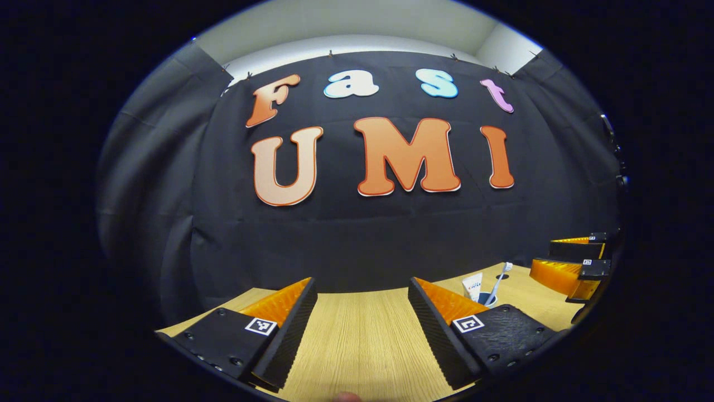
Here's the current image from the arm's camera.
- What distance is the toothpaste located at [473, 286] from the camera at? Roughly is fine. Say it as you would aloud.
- Eleven inches
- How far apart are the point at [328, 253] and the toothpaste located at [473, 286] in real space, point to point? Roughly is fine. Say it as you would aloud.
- Sixteen inches
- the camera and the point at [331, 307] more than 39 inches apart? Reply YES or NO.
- NO
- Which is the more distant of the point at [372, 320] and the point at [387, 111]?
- The point at [387, 111]
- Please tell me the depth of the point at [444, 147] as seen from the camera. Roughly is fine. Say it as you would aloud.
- Twenty-one inches
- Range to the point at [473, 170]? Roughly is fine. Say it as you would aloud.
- Twenty-one inches
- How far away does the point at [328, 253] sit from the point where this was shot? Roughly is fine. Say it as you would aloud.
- Twenty-one inches
